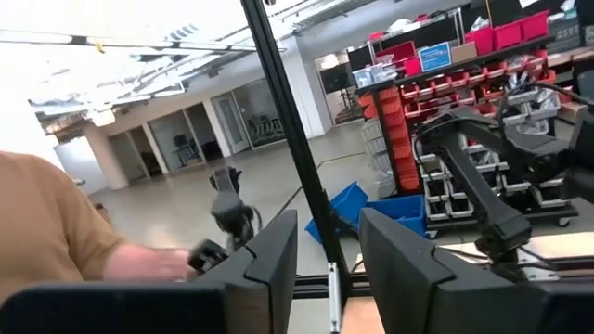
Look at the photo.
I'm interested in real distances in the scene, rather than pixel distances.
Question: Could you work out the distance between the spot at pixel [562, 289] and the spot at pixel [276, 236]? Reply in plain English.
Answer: Close to 5.8 cm.

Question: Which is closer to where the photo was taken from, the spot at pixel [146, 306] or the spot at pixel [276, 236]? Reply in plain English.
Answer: I'd say the spot at pixel [146, 306].

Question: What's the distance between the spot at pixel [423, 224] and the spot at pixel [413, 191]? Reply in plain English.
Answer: Best guess: 49.6 cm.

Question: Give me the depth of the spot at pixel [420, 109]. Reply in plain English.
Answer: Roughly 220.1 cm.

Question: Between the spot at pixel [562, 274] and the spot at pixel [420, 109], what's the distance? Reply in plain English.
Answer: I get 176.7 cm.

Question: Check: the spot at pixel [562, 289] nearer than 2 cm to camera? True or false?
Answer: False

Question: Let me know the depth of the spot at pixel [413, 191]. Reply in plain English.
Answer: Maybe 270.6 cm.

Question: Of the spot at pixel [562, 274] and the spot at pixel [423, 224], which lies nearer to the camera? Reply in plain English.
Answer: The spot at pixel [562, 274] sits closer.

